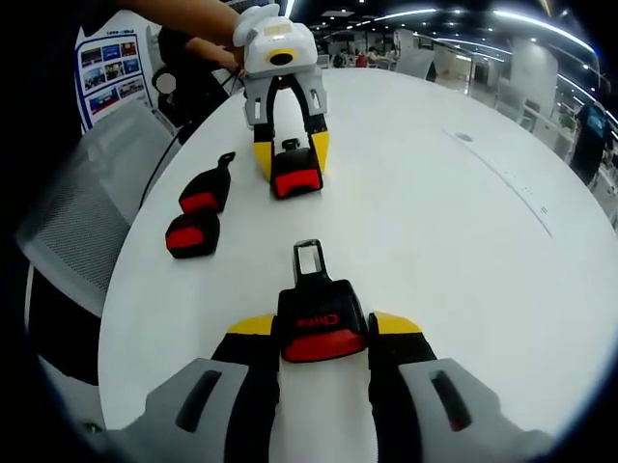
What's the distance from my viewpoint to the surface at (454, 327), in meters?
0.107
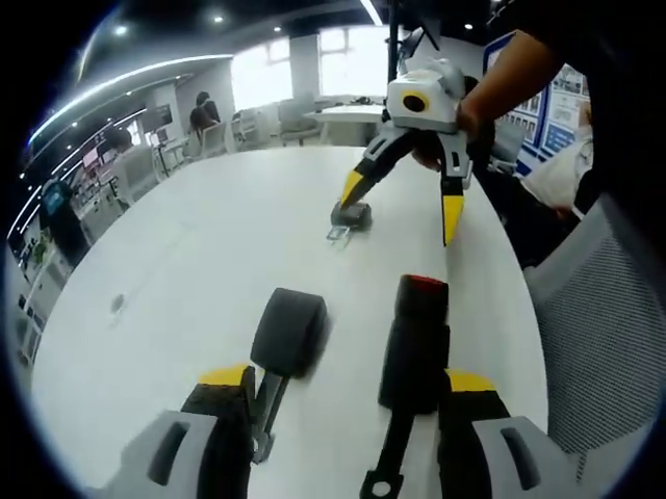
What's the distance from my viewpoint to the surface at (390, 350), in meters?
0.159
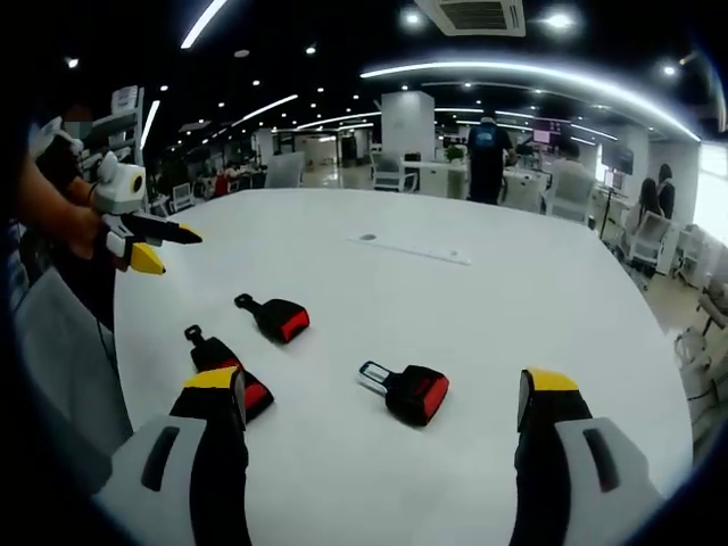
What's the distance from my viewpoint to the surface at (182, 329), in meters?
0.294
